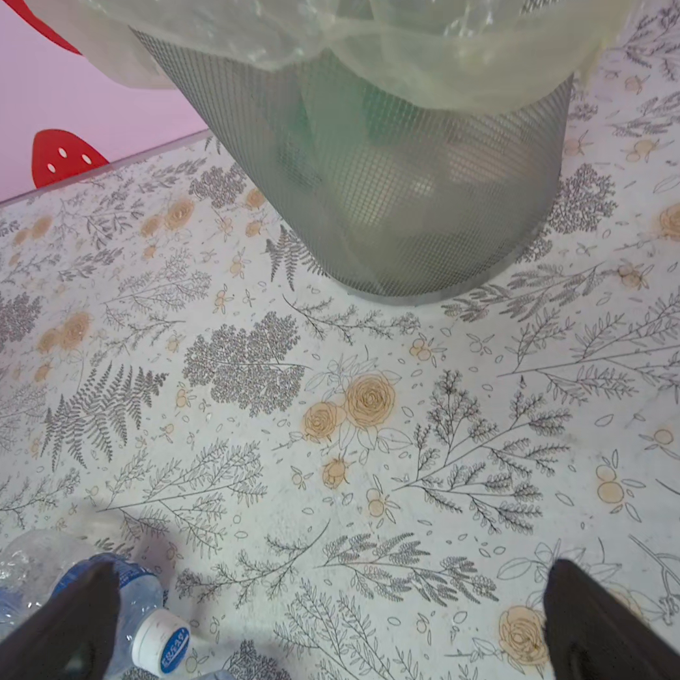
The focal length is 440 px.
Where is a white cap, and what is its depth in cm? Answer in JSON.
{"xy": [163, 637], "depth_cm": 27.4}
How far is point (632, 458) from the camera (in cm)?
25.4
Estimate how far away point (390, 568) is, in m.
0.280
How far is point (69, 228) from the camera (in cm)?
59.7
